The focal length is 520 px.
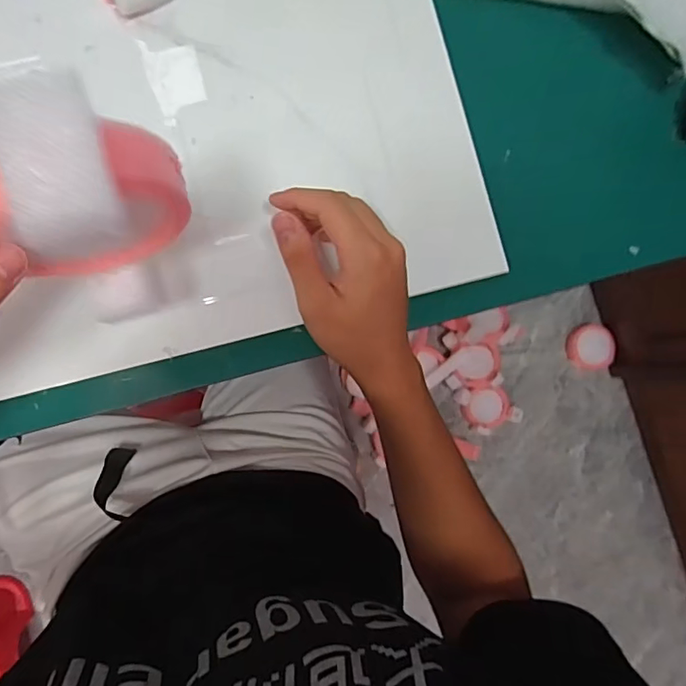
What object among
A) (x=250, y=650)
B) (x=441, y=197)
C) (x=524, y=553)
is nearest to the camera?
(x=250, y=650)

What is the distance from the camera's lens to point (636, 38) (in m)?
0.43

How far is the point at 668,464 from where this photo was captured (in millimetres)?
1231

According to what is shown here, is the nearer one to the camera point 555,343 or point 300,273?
point 300,273

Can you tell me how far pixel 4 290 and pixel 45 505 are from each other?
369mm

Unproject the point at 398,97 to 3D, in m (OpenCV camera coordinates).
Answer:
(0.037, -0.182, 0.394)

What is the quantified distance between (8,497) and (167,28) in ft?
1.48

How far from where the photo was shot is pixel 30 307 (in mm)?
333

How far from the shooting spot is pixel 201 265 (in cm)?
35.6

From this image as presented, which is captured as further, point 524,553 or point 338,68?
point 524,553

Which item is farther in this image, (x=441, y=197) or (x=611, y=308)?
(x=611, y=308)

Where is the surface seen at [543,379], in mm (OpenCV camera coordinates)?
(445, 85, 1264)

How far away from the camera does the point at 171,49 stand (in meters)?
0.37

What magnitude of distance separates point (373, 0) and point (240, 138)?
0.14m

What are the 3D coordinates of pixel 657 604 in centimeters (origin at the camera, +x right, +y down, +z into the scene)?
(68.6, 58.6, 126.3)

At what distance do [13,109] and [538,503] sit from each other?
1289 mm

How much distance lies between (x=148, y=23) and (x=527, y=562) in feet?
4.09

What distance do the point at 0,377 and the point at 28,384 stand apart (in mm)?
19

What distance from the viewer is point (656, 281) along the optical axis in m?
1.19

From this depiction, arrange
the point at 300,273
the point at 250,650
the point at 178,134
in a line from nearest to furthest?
the point at 250,650 < the point at 300,273 < the point at 178,134

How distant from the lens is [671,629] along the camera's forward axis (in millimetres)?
1260

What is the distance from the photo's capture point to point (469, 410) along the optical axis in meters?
1.19

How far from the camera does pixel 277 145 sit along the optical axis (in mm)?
377
